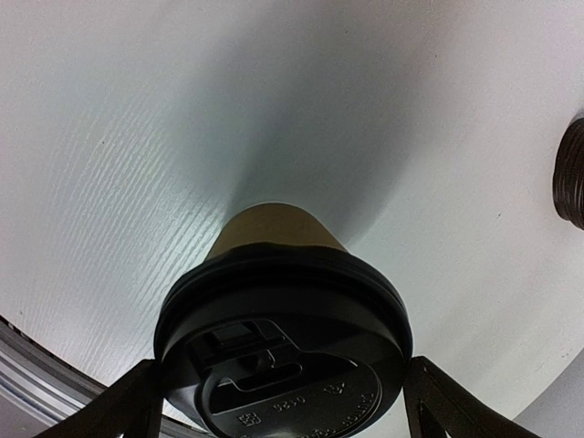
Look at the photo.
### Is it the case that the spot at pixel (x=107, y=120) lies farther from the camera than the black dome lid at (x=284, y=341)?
Yes.

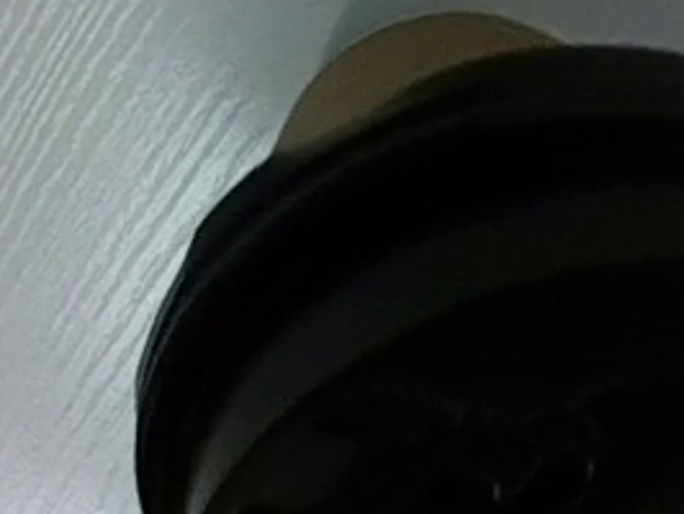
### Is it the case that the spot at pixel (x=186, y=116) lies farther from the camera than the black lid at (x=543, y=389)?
Yes.

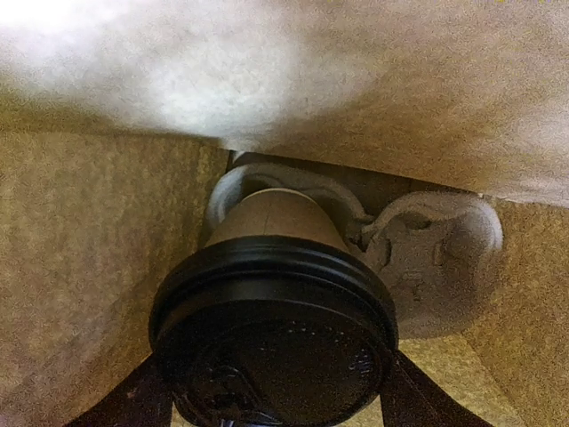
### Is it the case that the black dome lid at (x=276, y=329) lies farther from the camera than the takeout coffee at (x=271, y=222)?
No.

